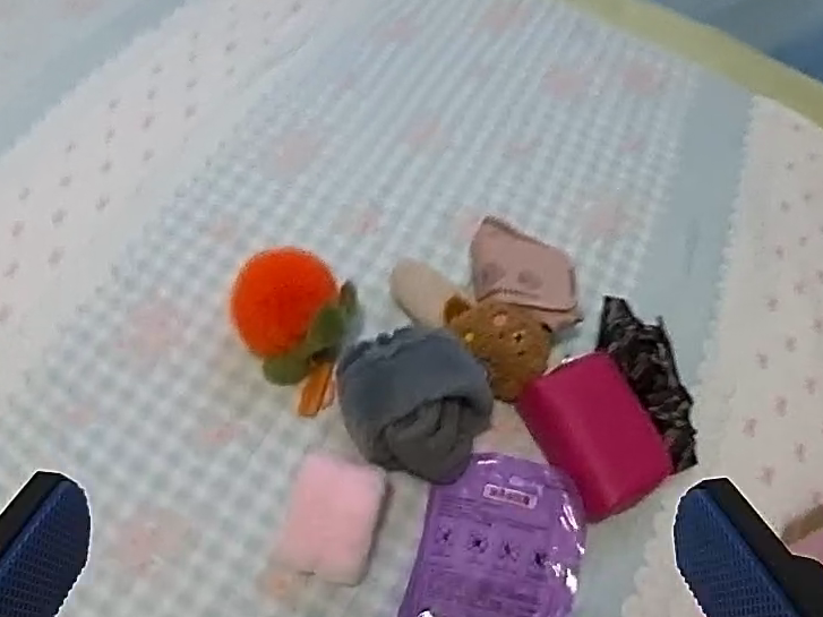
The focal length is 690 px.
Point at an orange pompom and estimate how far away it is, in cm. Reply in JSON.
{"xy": [281, 288], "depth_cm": 41.8}
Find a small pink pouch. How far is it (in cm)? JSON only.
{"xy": [589, 426], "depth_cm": 41.8}
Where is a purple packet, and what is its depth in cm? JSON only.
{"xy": [495, 579], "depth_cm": 40.1}
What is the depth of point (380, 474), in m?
0.42
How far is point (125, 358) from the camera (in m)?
0.44
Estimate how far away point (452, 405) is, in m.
0.39
